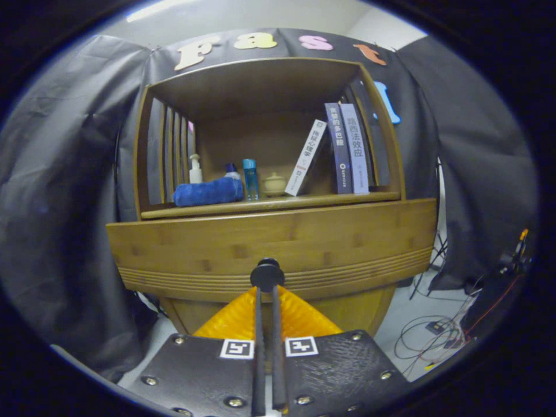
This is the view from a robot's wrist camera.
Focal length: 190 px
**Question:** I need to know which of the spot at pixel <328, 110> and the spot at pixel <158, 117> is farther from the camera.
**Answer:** the spot at pixel <158, 117>

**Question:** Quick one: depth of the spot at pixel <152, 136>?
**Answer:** 24.8 in

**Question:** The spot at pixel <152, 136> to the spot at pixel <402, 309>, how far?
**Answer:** 64.5 in

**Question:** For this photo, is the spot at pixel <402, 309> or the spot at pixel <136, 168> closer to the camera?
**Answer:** the spot at pixel <136, 168>

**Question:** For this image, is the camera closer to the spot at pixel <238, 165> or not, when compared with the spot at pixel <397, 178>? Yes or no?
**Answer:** no

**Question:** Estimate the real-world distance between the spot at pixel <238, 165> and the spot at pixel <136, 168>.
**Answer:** 14.9 in

